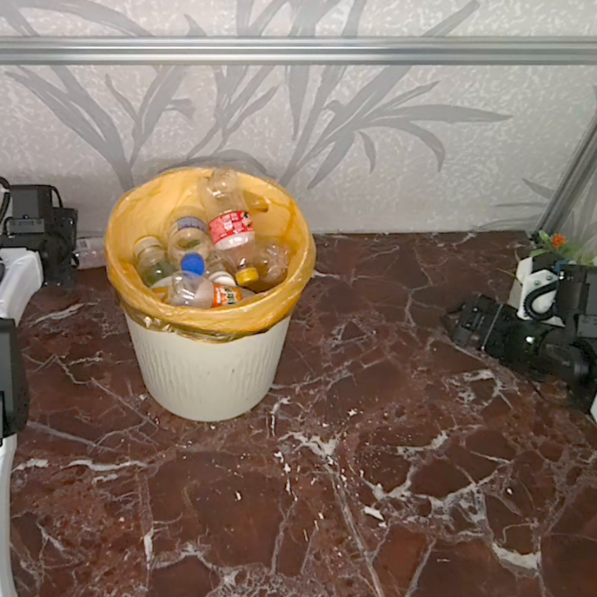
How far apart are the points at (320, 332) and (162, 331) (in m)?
0.39
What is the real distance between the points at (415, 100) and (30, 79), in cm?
62.6
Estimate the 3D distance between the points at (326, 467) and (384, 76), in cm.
61.6
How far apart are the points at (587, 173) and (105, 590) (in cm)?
103.6
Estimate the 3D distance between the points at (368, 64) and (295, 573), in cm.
76.4
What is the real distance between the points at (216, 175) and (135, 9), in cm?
28.3
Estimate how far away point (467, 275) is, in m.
1.18
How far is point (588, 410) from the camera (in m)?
0.60
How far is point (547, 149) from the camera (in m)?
1.13
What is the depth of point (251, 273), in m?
0.86
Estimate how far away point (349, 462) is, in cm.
93.9
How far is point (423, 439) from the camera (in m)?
0.96
